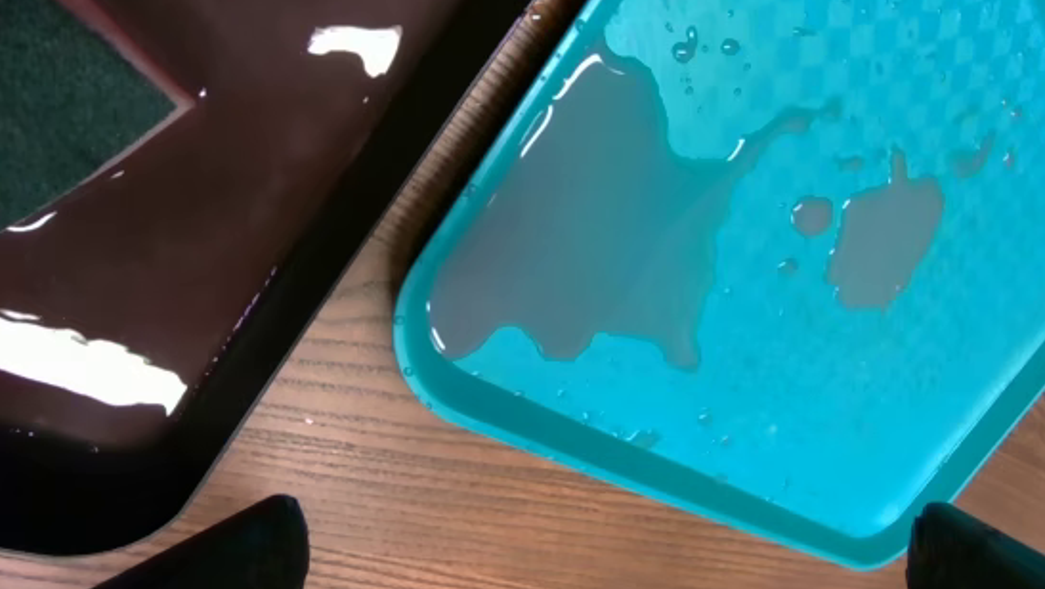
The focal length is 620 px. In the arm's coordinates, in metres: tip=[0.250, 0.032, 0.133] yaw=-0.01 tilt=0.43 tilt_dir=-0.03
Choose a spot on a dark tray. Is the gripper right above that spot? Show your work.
Dark tray: pixel (102, 467)
Where the gripper would land: (432, 241)
Error right in the picture ≈ -0.109 m
Error up in the picture ≈ -0.058 m
Picture right, in the arm's axes = (cos(yaw), sin(yaw)) = (cos(-0.01), sin(-0.01)) = (1.000, -0.010)
Picture up, in the arm's axes = (-sin(yaw), cos(yaw)) = (0.010, 1.000)
Move = error right · picture right + error up · picture up = -0.109 · (1.000, -0.010) + (-0.058) · (0.010, 1.000) = (-0.110, -0.057) m
New position = tip + move = (0.250, 0.032) + (-0.110, -0.057) = (0.140, -0.025) m
Distance to move = √((-0.110)² + (-0.057)²) = 0.124 m
Lined up (within 0.02 m)? 0.124 ≥ 0.02, so no
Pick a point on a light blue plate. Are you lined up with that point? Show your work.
Light blue plate: pixel (841, 412)
Where the gripper would land: (432, 241)
Error right in the picture ≈ 0.216 m
Error up in the picture ≈ -0.137 m
Picture right, in the arm's axes = (cos(yaw), sin(yaw)) = (cos(-0.01), sin(-0.01)) = (1.000, -0.010)
Picture up, in the arm's axes = (-sin(yaw), cos(yaw)) = (0.010, 1.000)
Move = error right · picture right + error up · picture up = 0.216 · (1.000, -0.010) + (-0.137) · (0.010, 1.000) = (0.215, -0.139) m
New position = tip + move = (0.250, 0.032) + (0.215, -0.139) = (0.465, -0.107) m
Distance to move = √(0.215² + (-0.139)²) = 0.256 m
Lined up (within 0.02 m)? 0.256 ≥ 0.02, so no
